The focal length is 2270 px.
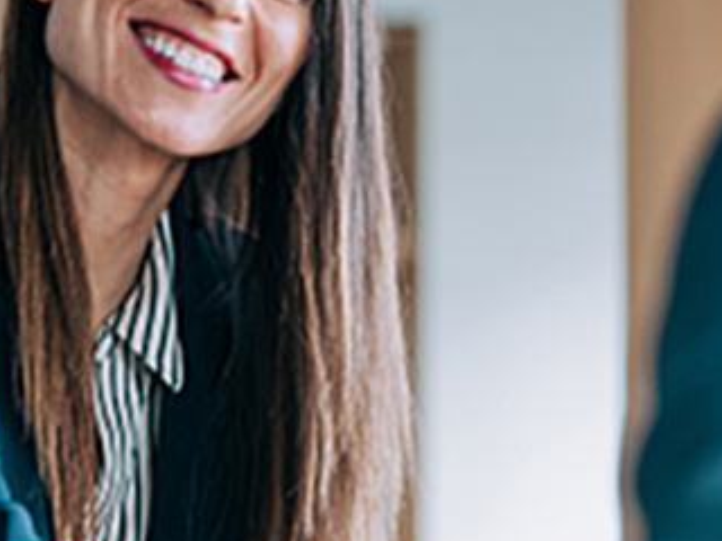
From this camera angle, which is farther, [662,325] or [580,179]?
[580,179]

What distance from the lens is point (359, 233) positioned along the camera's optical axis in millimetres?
1581

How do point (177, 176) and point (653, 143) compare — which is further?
point (653, 143)

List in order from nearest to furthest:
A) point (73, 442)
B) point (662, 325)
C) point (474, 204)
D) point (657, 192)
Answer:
1. point (662, 325)
2. point (73, 442)
3. point (657, 192)
4. point (474, 204)

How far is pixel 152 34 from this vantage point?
1.45 metres

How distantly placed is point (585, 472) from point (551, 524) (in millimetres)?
257

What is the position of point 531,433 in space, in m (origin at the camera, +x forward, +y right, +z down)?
(9.20, 0.69, 0.66)

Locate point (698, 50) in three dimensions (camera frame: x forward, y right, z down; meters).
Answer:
(3.11, 0.46, -0.30)

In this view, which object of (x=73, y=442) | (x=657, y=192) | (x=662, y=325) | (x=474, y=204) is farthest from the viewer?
(x=474, y=204)

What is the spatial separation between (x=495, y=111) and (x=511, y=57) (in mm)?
231

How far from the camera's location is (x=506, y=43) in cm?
921

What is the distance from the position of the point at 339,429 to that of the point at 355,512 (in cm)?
6

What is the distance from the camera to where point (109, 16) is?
1.46m

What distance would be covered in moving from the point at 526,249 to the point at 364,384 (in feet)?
25.1

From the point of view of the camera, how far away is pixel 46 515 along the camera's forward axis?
4.53 feet

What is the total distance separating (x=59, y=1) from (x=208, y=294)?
219 mm

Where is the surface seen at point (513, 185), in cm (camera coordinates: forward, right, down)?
(917, 62, -34)

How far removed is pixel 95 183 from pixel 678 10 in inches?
70.5

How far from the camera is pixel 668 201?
3174 millimetres

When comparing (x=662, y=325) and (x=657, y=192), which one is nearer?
(x=662, y=325)

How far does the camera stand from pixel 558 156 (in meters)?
9.24

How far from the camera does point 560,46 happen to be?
30.4 feet

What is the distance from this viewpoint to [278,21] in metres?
1.48
